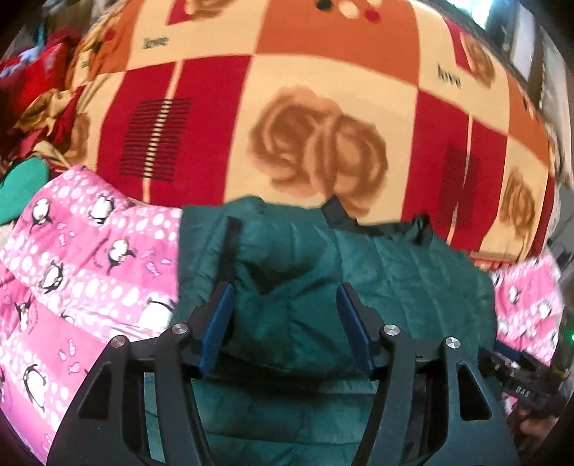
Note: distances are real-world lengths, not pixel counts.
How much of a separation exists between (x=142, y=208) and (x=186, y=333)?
28.4 centimetres

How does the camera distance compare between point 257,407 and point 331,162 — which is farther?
point 331,162

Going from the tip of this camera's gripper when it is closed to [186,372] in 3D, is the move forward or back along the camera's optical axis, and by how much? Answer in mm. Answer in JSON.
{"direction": "back", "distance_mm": 71}

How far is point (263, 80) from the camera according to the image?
0.261 metres

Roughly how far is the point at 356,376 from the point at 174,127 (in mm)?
388

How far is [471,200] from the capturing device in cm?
30.0

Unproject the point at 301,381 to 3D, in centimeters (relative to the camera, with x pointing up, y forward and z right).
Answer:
(-11.6, 14.8, 1.3)

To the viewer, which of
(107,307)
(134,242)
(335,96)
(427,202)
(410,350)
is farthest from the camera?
(427,202)

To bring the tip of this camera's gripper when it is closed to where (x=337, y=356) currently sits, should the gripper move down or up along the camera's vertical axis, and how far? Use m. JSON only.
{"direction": "down", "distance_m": 0.058}

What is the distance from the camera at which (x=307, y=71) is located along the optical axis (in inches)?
9.92

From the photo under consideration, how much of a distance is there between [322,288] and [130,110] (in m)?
0.408

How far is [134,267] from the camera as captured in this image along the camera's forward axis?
208mm

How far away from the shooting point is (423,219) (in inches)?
11.55

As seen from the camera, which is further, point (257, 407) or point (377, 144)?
point (377, 144)

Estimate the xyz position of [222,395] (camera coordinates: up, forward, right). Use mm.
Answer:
(-118, 128, -46)

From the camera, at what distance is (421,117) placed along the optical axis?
26.2cm

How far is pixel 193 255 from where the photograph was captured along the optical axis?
0.189m

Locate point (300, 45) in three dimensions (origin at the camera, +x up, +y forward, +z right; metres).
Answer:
(0.281, 0.237, 0.024)

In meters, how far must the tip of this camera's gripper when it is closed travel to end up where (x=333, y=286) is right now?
0.060

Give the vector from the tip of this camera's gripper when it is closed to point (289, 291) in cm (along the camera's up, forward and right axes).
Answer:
(-0.7, 3.3, 0.4)

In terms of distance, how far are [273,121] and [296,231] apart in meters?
0.176

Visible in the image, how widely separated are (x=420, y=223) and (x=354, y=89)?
222 millimetres

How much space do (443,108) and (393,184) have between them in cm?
17.6

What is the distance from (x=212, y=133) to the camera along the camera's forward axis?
0.283 meters

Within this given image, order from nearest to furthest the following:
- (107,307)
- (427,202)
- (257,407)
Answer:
(257,407), (107,307), (427,202)

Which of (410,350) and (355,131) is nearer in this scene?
(410,350)

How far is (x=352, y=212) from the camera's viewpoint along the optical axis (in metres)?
0.307
